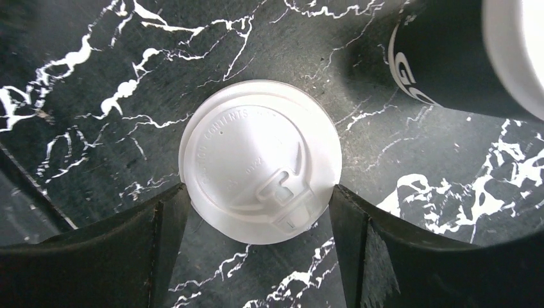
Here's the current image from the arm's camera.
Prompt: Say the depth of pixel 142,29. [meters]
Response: 0.166 meters

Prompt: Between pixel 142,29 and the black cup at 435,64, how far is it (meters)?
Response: 0.160 meters

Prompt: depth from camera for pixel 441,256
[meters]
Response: 0.054 meters

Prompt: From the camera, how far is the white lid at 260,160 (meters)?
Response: 0.141 meters

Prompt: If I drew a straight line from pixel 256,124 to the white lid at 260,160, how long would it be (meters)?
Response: 0.019 meters

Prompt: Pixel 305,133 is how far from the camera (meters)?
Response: 0.138 meters

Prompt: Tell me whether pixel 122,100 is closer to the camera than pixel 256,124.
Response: no

